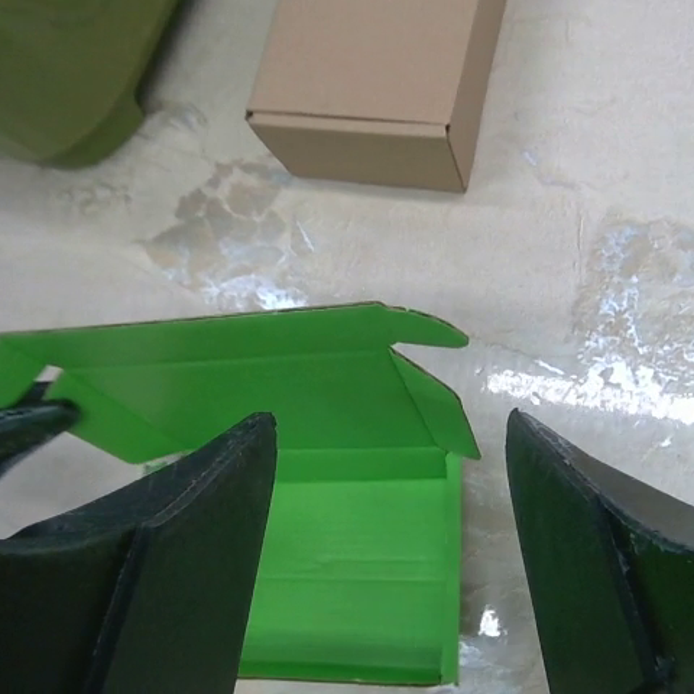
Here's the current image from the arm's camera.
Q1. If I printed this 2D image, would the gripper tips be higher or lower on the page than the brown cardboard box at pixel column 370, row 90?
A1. Lower.

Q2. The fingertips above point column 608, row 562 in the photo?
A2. Yes.

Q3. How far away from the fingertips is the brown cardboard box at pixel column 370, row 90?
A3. 15.1 centimetres.

